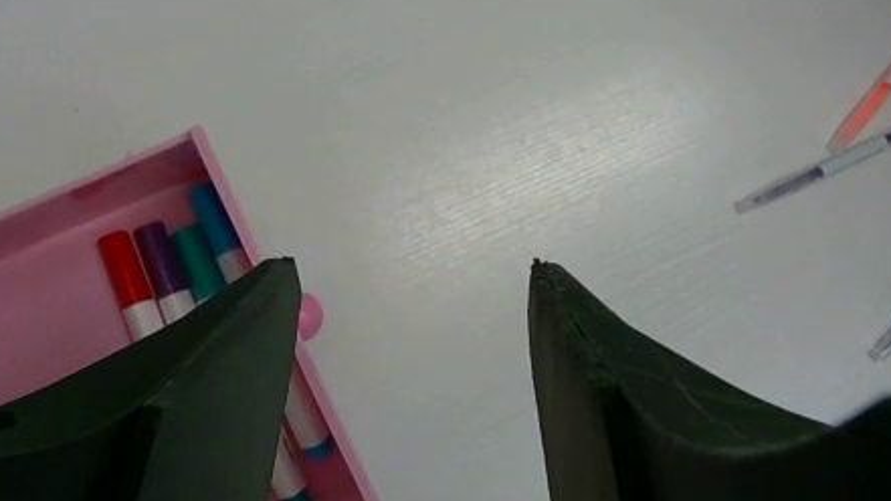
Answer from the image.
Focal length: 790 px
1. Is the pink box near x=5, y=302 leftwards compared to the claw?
Yes.
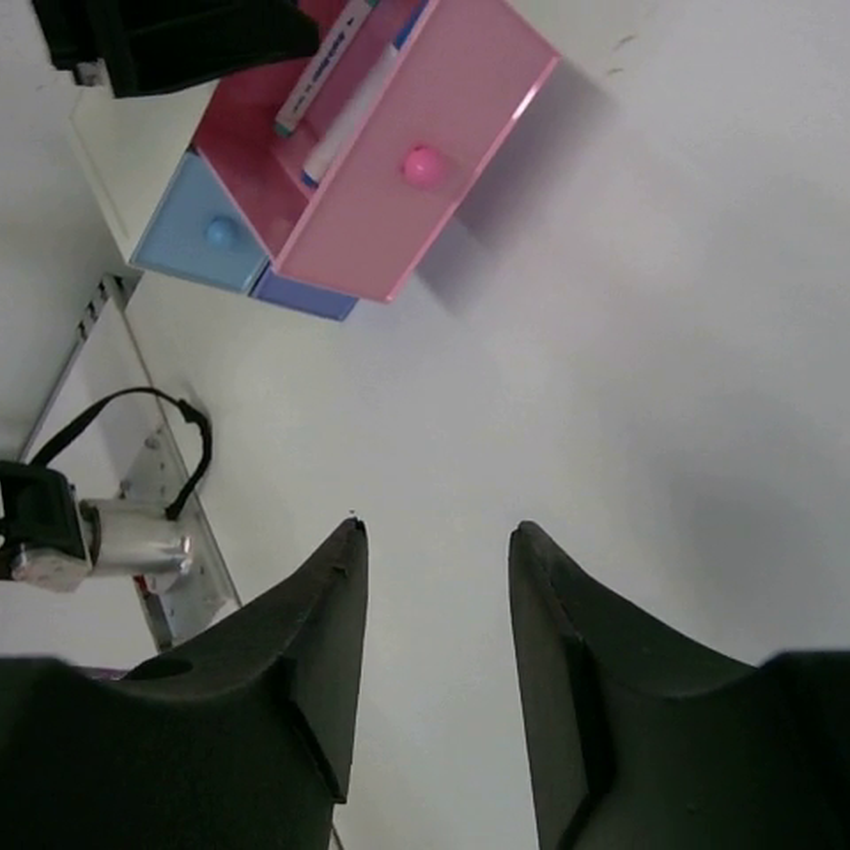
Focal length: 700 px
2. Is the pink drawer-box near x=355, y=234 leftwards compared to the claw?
Yes.
